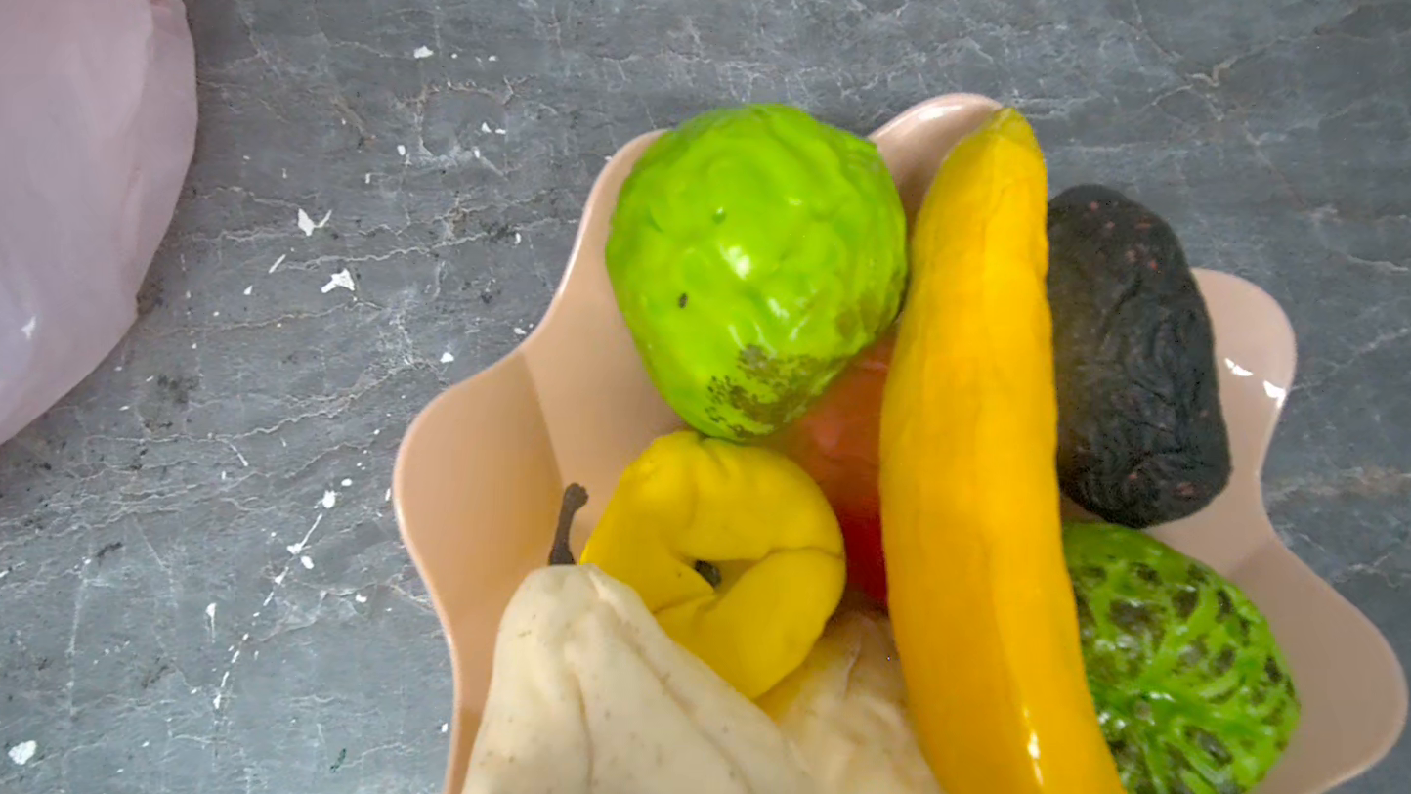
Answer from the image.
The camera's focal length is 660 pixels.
For my lab report, what is the width of the green ball? 67 mm
Which one is less deep in the scene, the peach plate or the banana? the banana
What's the camera's distance to the dark avocado? 159 mm
